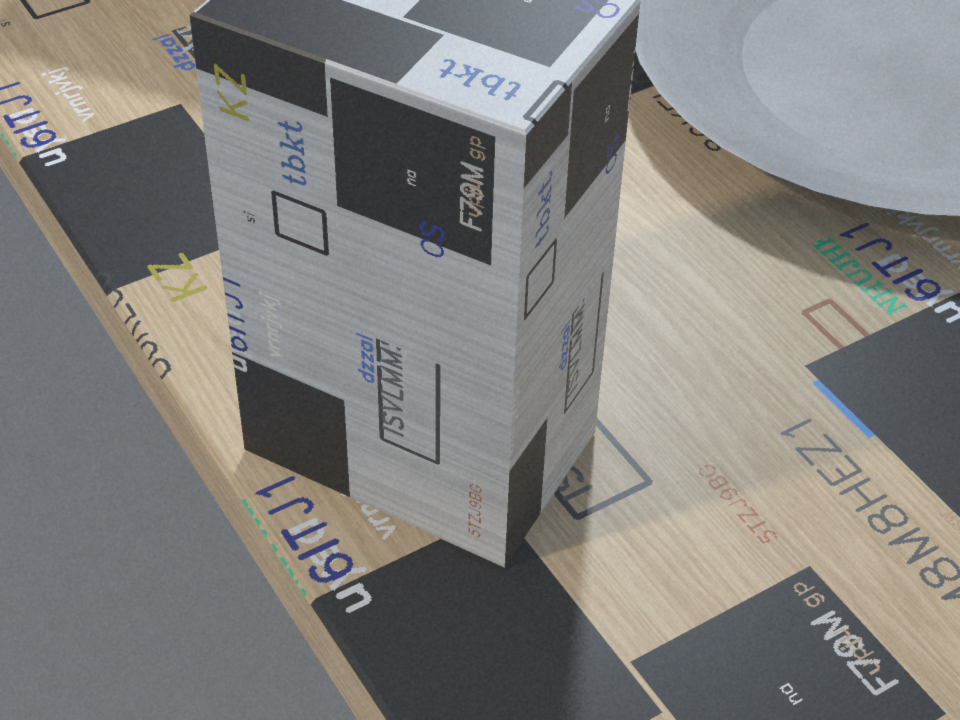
Q1. Measure how far the spot at (735, 86) and the box at (419, 242) are from each other. Answer in a sentence.
A1. Measured in 3D, the distance from the spot at (735, 86) to the box at (419, 242) is 0.277m.

Q2. Can you tell how far the box at (419, 242) is from the camera? Tell me briefly.
A2. The box at (419, 242) sits 0.430m from the camera.

Q3. Depth comparison between the spot at (622, 152) and the spot at (147, 64): which is farther? Answer in a sentence.
A3. For the spot at (622, 152) versus the spot at (147, 64), the deeper object is the spot at (147, 64).

Q4. how far away is the spot at (500, 143) from the camera in this shot
Answer in a sentence.
A4. The distance between the lens and the spot at (500, 143) is 0.393m.

Q5. Please report the distance between the lens and the spot at (735, 86). Answer in a sentence.
A5. In camera coordinates, the spot at (735, 86) has a depth of 0.668m.

Q6. Distance between the spot at (500, 143) and the spot at (823, 663) please
Answer in a sentence.
A6. In the real scene, the spot at (500, 143) and the spot at (823, 663) are separated by 0.194m, point to point.

Q7. What's the range from the camera to the spot at (823, 663)? Answer in a sentence.
A7. Looking through the camera, the spot at (823, 663) is about 0.487m away.

Q8. Please report the distance between the lens and the spot at (610, 156). Answer in a sentence.
A8. Seen from the camera, the spot at (610, 156) lies at a depth of 0.451m.

